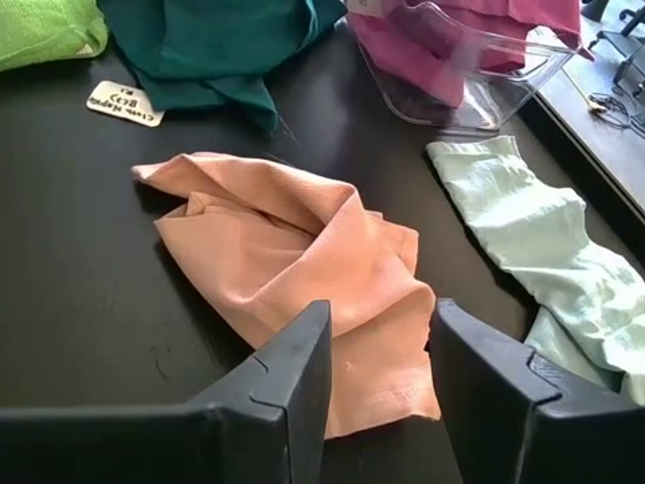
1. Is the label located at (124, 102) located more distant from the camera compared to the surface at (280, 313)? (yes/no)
yes
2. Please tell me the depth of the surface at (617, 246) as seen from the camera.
41.5 centimetres
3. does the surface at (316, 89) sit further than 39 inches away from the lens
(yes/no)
no
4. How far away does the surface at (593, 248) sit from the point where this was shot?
36.9 centimetres
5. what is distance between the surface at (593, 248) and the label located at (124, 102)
39.5 centimetres
